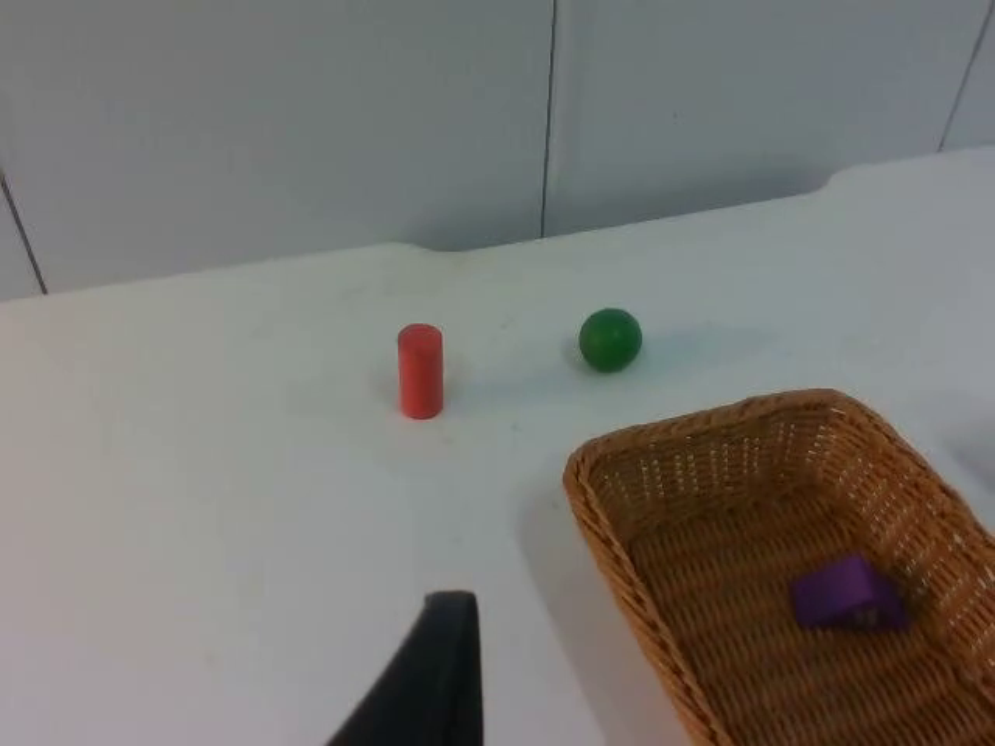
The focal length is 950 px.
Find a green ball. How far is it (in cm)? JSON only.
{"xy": [610, 338], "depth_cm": 66.7}
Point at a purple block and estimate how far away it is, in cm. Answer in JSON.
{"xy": [844, 594], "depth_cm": 50.6}
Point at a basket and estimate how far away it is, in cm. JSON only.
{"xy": [703, 508], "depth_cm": 57.9}
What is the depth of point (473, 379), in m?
0.683
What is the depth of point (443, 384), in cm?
68.0
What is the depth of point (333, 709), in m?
0.489
